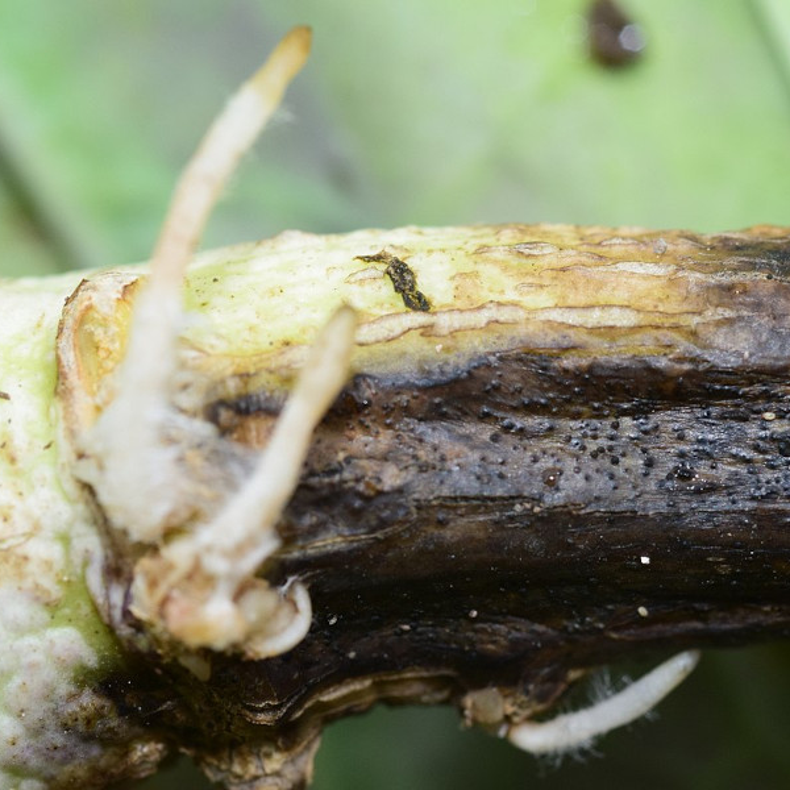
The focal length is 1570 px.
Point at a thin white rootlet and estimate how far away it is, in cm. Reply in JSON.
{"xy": [605, 711], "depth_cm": 4.0}
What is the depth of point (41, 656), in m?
0.035
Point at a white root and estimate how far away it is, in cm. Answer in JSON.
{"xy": [173, 444], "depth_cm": 3.3}
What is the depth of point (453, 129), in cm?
5.2
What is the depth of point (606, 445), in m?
0.035
